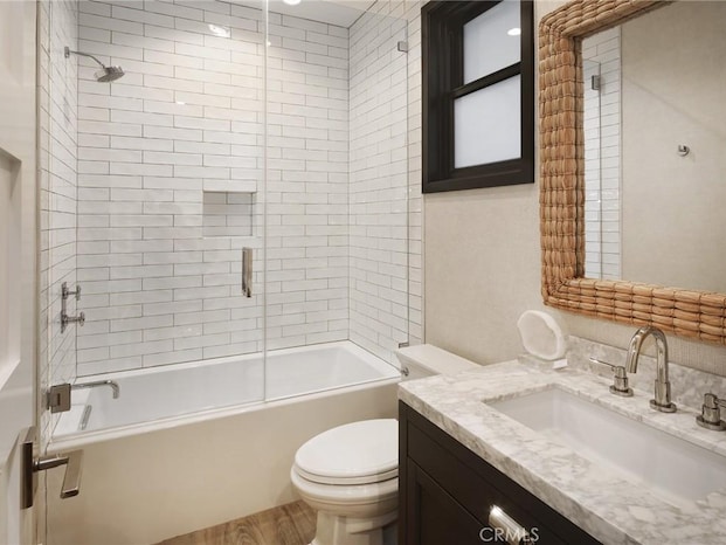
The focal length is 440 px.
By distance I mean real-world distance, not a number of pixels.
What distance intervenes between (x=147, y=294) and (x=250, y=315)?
616 mm

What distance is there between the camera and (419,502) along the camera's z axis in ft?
4.01

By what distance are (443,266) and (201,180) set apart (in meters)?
1.61

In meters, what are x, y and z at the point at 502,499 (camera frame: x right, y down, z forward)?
(0.29, 0.47, 0.91)

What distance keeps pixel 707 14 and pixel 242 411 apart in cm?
213

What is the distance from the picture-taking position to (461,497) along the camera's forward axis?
1037mm

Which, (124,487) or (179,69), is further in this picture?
(179,69)

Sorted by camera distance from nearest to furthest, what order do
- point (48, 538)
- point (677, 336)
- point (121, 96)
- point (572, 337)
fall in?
point (677, 336), point (572, 337), point (48, 538), point (121, 96)

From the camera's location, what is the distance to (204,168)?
274cm

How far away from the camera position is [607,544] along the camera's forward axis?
697 millimetres

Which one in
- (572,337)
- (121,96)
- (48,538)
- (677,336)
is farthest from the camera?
(121,96)

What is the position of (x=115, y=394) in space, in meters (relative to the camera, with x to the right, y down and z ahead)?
(-1.36, 0.67, 2.42)

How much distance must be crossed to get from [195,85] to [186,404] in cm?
188

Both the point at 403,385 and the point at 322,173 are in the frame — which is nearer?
the point at 403,385

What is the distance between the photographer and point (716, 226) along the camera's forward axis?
3.55 feet

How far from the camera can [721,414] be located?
1042 millimetres

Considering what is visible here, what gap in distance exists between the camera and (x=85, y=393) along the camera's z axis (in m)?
2.32

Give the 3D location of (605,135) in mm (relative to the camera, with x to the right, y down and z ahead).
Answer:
(741, -421, 1347)

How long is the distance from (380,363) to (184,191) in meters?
1.59

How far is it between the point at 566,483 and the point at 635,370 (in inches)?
17.1

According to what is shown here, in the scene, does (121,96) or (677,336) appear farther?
(121,96)

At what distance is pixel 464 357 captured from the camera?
78.9 inches

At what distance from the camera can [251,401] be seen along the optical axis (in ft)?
7.04
